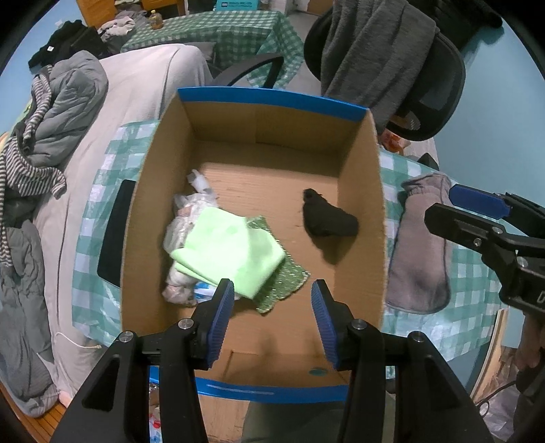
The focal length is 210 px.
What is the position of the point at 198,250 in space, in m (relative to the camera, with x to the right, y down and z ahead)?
(-0.078, 0.022, 0.213)

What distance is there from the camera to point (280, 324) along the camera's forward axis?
25.0 centimetres

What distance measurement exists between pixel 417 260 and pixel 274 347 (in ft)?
0.73

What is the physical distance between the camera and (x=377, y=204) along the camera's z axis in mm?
179

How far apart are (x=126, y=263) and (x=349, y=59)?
2.093 feet

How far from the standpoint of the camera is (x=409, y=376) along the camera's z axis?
0.05m

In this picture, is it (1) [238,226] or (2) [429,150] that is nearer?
(1) [238,226]

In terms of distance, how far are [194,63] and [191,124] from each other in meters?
0.85

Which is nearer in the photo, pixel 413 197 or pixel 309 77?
pixel 413 197

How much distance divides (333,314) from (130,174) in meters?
0.34

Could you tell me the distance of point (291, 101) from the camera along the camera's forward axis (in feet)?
0.65

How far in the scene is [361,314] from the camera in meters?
0.18

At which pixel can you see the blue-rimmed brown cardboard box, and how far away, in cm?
(361, 190), 21.2 cm

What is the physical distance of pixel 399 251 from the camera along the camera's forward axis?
254 mm

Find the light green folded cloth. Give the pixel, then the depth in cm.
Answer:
(228, 251), 21.1 cm

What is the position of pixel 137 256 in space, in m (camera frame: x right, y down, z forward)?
(-0.128, 0.026, 0.169)

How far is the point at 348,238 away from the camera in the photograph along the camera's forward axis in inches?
9.35

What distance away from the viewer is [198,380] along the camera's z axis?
146mm

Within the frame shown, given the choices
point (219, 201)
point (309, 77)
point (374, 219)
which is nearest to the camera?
point (374, 219)
